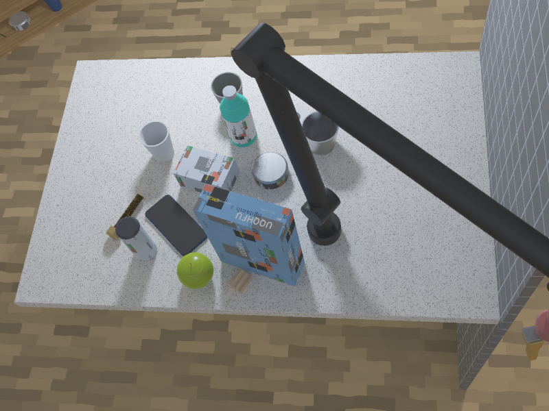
The distance between the lens and pixel (308, 56) is 1.68 meters.
Weighing the phone at (176, 225) against the box at (251, 233) for camera distance, the nearer is the box.
Checking pixel (298, 329) against the cup at (320, 133), the one with less depth is the cup at (320, 133).
Comparing pixel (214, 116) with pixel (535, 297), the nearer to the camera is pixel (214, 116).
As the crow flies, the box at (251, 233) to the cup at (320, 133) is 0.44 meters.
